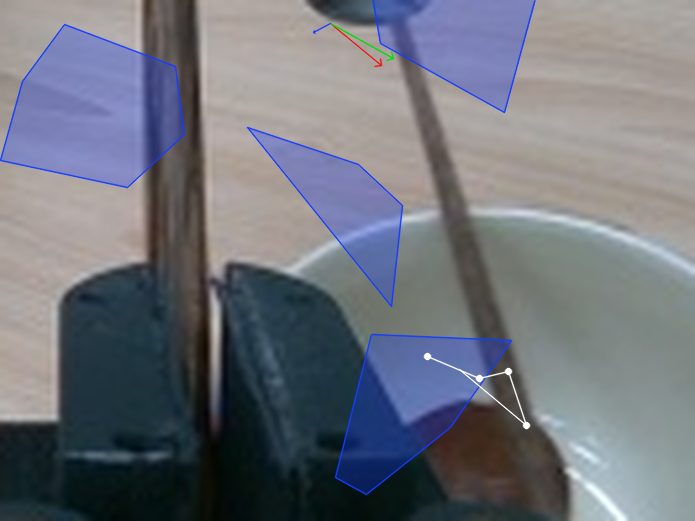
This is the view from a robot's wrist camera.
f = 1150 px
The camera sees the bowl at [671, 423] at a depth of 285 mm.
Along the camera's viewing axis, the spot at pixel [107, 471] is 75 mm out.
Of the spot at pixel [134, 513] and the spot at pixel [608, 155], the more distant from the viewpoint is the spot at pixel [608, 155].
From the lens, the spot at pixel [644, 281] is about 278 mm away.
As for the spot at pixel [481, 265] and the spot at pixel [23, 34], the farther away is the spot at pixel [23, 34].
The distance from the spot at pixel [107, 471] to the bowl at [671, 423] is 229 mm.
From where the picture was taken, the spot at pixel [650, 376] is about 286 mm away.
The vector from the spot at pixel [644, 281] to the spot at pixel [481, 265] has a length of 36 mm.
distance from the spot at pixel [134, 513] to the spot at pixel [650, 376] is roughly 225 mm
